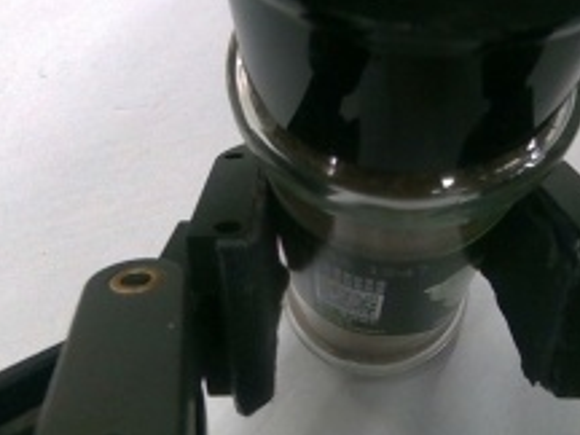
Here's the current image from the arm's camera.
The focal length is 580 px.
| closer to viewer the point at (436, 299) vs the point at (65, 60) | The point at (436, 299). |
| the point at (175, 197) observed depth | 15.4 centimeters. |
| farther one between the point at (444, 414) and the point at (1, 191) | The point at (1, 191). |
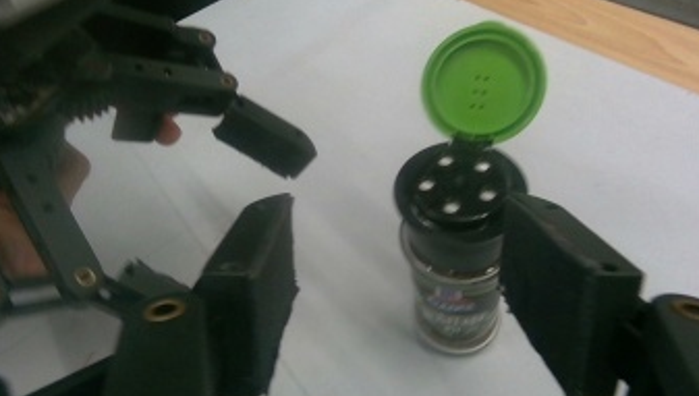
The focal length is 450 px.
| closer to viewer the point at (330, 154) vs the point at (104, 106) | The point at (104, 106). |
| the point at (305, 347) observed depth | 22.3 centimeters. |
| farther one between the point at (376, 307) and the point at (121, 38) | The point at (376, 307). |
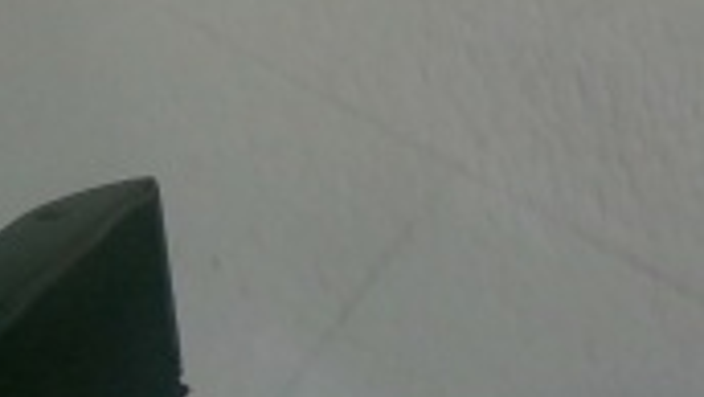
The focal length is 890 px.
| closer to viewer the point at (403, 223) vs the point at (255, 83) | The point at (403, 223). |
| the point at (251, 341) observed depth | 18.9 centimeters. |
